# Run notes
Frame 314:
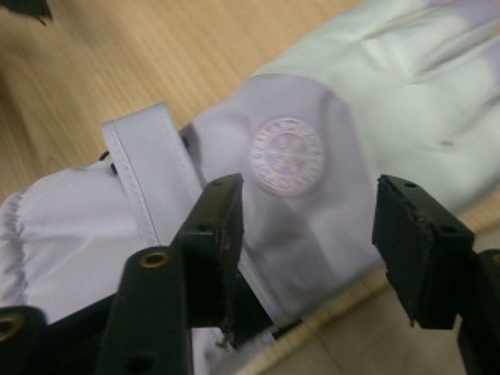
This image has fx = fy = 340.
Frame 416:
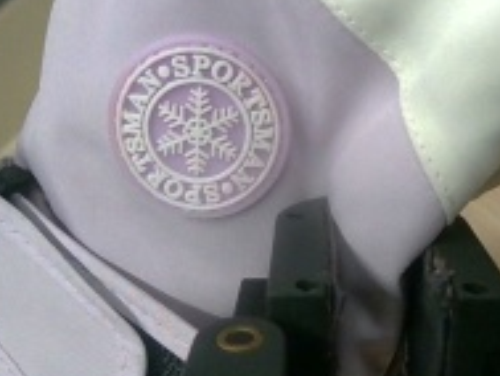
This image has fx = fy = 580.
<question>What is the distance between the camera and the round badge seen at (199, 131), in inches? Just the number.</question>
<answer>3.7</answer>
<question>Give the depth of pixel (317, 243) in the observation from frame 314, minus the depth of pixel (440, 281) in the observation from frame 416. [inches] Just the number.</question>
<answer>0.9</answer>
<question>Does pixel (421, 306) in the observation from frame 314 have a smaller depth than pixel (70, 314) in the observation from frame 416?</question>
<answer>yes</answer>
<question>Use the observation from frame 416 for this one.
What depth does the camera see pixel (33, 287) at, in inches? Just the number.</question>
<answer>4.1</answer>
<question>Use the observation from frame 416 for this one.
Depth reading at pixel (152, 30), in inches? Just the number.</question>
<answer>3.7</answer>
